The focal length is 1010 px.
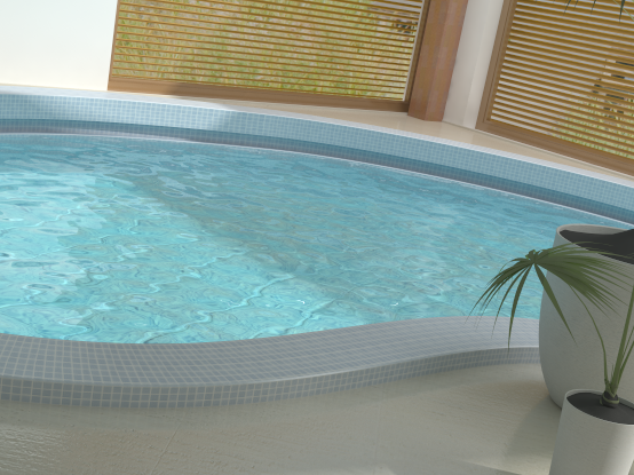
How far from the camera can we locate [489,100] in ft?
39.3

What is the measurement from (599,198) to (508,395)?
589cm

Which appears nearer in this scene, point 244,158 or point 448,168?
point 244,158

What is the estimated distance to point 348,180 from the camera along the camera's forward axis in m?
8.98

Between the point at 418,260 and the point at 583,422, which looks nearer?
the point at 583,422

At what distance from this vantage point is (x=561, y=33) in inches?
452

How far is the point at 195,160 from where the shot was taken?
8.61 metres

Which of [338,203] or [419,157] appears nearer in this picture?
[338,203]

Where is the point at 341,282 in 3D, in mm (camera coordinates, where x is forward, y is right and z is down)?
(5888, 142, 260)

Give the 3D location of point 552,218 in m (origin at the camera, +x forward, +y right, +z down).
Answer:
(8.95, 2.05, -0.17)

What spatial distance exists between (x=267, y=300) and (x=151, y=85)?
5369mm

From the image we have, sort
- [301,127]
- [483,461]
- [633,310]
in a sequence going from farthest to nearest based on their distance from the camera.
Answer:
1. [301,127]
2. [633,310]
3. [483,461]

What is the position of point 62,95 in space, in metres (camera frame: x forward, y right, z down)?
(8.57, -2.15, -1.20)

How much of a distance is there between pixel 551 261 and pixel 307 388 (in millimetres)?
1032

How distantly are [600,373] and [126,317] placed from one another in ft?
7.16

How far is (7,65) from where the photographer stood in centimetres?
900

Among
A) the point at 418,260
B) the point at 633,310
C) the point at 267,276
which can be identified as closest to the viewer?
the point at 633,310

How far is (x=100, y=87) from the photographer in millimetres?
9635

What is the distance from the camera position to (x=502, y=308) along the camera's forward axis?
19.5ft

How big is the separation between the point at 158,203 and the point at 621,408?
4.43 metres

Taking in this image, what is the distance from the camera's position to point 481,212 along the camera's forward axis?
8637mm

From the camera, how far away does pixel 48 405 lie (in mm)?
3095

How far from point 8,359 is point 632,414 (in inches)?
75.9
